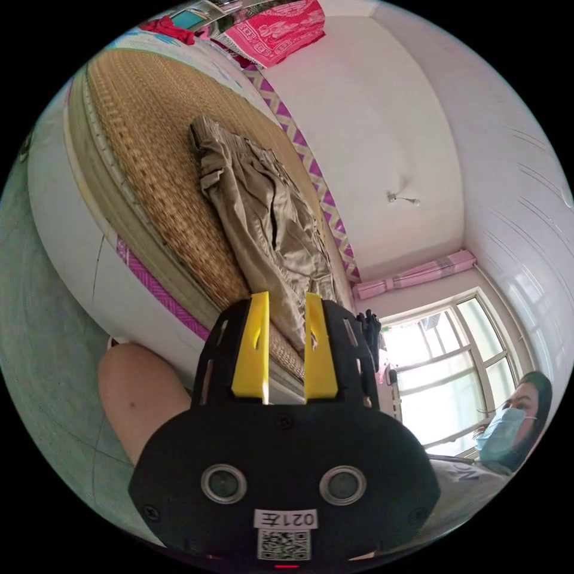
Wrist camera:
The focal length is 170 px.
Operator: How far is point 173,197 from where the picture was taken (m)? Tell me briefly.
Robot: Maybe 0.17m.
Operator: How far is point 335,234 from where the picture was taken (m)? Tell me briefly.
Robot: Maybe 2.72m.
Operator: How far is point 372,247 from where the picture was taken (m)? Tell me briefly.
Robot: Maybe 2.83m.
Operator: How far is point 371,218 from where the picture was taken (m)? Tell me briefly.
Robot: Maybe 2.45m.
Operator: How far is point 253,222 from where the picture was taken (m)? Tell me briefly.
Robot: Maybe 0.33m.
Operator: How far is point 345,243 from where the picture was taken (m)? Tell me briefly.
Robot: Maybe 2.83m.
